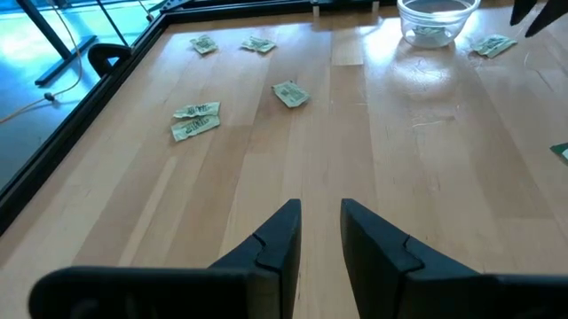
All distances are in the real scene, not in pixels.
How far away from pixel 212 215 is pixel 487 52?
0.426 m

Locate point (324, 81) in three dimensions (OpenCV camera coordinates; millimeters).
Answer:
(53, -113, 403)

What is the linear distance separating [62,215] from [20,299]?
83mm

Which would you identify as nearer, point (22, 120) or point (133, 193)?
point (133, 193)

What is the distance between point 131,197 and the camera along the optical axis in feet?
1.007

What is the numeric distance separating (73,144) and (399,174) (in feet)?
1.340

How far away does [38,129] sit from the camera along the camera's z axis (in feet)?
5.873

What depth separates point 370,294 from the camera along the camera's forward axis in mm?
74

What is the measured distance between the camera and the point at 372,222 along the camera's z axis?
83 millimetres

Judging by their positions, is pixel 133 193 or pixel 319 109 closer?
pixel 133 193

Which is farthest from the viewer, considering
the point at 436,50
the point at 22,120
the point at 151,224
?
the point at 22,120

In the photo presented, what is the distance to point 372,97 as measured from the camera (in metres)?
0.368

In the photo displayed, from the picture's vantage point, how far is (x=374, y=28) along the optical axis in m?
0.485

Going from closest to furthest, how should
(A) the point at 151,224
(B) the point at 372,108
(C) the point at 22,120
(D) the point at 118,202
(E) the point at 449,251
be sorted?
(E) the point at 449,251 < (A) the point at 151,224 < (D) the point at 118,202 < (B) the point at 372,108 < (C) the point at 22,120

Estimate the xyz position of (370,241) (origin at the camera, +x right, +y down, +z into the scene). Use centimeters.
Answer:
(2.1, 2.0, 7.2)

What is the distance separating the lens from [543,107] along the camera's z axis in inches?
12.62

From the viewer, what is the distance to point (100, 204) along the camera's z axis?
305 mm

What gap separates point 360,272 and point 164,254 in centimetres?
22.6

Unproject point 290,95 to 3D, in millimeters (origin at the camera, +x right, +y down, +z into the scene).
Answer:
(5, -91, 389)

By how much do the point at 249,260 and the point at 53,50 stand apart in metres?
3.346

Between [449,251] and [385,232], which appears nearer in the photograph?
[385,232]

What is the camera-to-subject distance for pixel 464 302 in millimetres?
40

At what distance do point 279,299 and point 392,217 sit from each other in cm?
22.4
